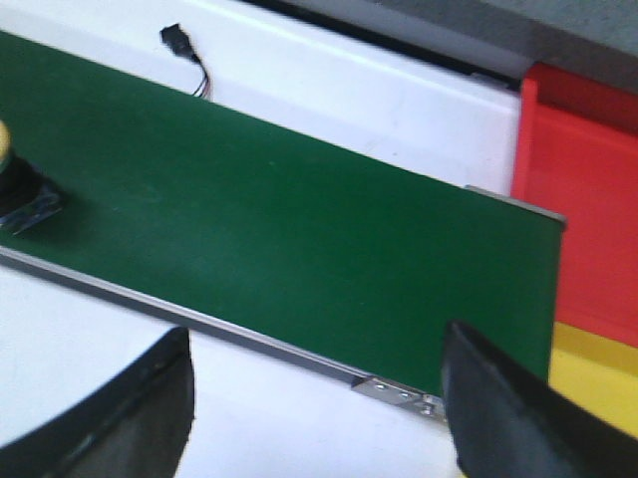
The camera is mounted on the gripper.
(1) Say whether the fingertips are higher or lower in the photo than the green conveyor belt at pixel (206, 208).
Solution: lower
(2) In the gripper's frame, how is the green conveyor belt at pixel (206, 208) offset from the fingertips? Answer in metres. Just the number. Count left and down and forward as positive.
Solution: (0.076, 0.030, 0.206)
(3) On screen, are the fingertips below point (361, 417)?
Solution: no
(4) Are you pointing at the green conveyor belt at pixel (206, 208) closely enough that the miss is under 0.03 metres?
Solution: no
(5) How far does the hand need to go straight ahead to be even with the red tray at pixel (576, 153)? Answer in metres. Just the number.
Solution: 0.359
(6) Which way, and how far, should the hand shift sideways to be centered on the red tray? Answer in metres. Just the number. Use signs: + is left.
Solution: -0.237
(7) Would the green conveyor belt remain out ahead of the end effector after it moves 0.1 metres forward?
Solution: yes
